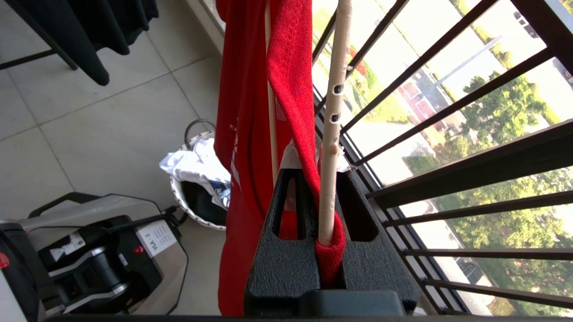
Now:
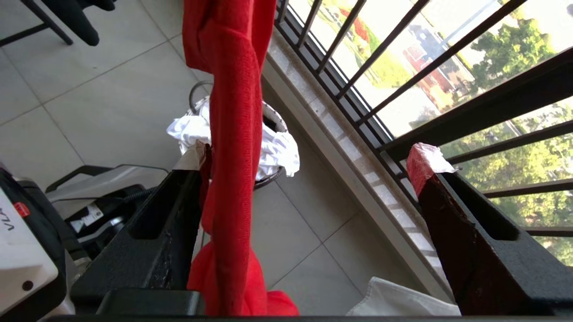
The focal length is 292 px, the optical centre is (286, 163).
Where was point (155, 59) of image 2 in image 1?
[156, 90]
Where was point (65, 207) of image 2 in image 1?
[47, 235]
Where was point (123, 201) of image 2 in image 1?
[107, 231]
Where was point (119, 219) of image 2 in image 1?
[101, 249]
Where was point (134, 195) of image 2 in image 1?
[119, 226]
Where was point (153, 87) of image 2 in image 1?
[151, 117]
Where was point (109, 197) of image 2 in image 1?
[94, 227]
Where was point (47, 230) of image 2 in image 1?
[24, 280]
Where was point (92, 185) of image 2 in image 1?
[78, 213]
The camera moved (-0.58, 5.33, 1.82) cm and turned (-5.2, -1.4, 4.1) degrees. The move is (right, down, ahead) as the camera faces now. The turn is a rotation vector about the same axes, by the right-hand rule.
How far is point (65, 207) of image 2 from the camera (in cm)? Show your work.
Same point in image 1: (47, 235)
Lens distortion: small
With the camera's turn undone = (47, 235) rotated by (5.2, 1.4, -4.1) degrees = (68, 222)
Shift in y = 222 - 207 = 15 px
Pixels from centre = 222 - 163 = 59 px
Depth = (focal length · move down - pixels from centre · move ahead) / shift = (292 · 5.33 - 59 · 1.82) / 15 = (1556.36 - 107.38) / 15 = 1448.98 / 15 = 96.6 cm
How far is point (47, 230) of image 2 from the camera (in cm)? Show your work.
Same point in image 1: (24, 280)
Lens distortion: small
With the camera's turn undone = (24, 280) rotated by (5.2, 1.4, -4.1) degrees = (53, 265)
Shift in y = 265 - 230 = 35 px
Pixels from centre = 265 - 163 = 102 px
Depth = (focal length · move down - pixels from centre · move ahead) / shift = (292 · 5.33 - 102 · 1.82) / 35 = (1556.36 - 185.64) / 35 = 1370.72 / 35 = 39.2 cm
